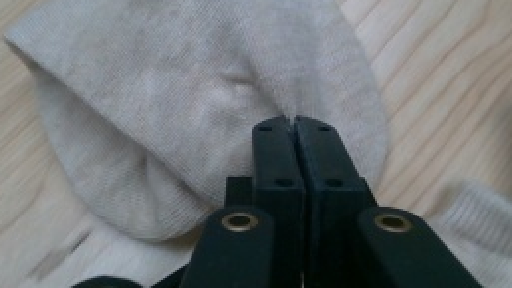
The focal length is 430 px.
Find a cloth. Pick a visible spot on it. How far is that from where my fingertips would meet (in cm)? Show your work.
Where the fingertips would meet: pixel (285, 158), depth ≈ 11.4 cm
Cloth: pixel (197, 44), depth ≈ 10.2 cm
Forward = object depth - fingertip depth = 10.2 - 11.4 = -1.2 cm
Right of the fingertips ≈ -2.2 cm
Down from the fingertips ≈ -2.7 cm
Distance = √(forward² + right² + down²) = √((-1.2)² + (-2.2)² + (-2.7)²) = 3.7 cm
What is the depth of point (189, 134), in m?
0.099
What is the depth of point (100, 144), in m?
0.106
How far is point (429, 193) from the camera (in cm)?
11.2
